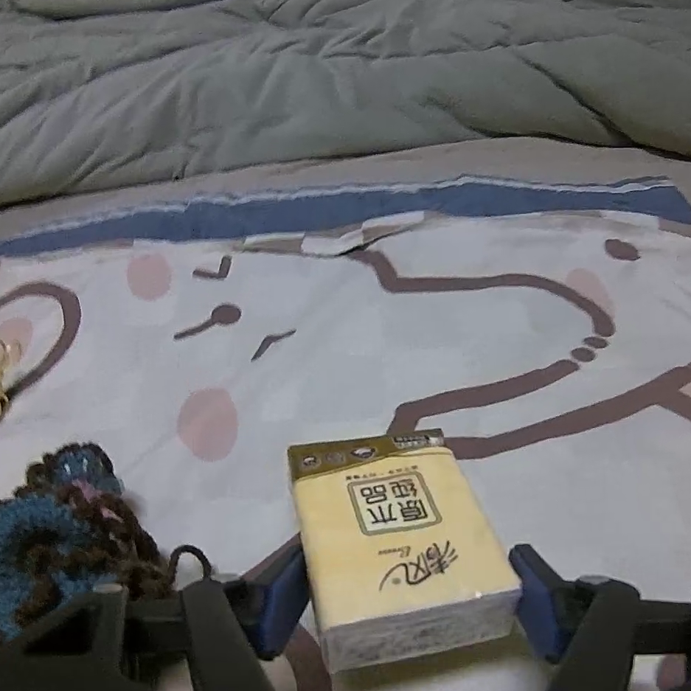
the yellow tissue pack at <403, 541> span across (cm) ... 4.4
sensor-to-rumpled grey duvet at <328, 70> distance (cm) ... 43.8
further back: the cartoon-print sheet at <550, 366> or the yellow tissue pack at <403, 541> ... cartoon-print sheet
